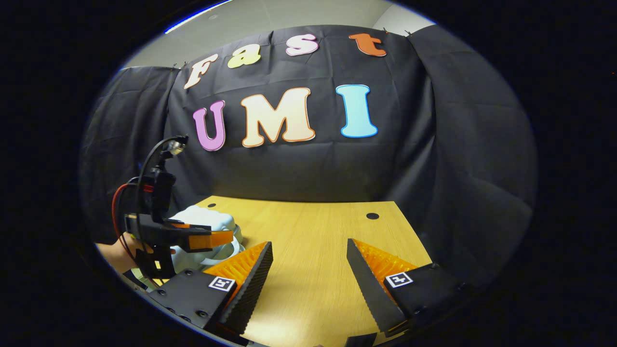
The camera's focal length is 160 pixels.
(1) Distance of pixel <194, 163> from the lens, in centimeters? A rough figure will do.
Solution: 83 centimeters
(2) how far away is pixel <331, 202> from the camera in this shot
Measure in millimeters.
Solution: 780 millimeters
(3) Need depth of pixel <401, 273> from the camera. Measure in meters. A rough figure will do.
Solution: 0.07 meters
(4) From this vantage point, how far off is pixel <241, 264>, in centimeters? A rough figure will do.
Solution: 10 centimeters
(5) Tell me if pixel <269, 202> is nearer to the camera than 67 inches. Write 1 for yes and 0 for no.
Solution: 1
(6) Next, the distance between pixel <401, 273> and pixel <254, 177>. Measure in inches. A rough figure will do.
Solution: 32 inches
